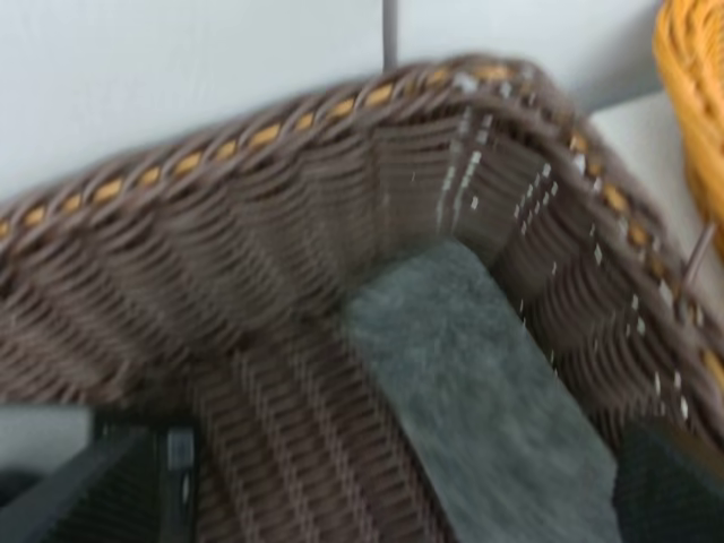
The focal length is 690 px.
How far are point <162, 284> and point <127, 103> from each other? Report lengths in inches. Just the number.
2.7

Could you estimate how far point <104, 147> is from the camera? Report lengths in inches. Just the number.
10.1

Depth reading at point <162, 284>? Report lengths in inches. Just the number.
10.6

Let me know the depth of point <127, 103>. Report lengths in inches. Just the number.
9.7

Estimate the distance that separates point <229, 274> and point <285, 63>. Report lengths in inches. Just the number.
3.4

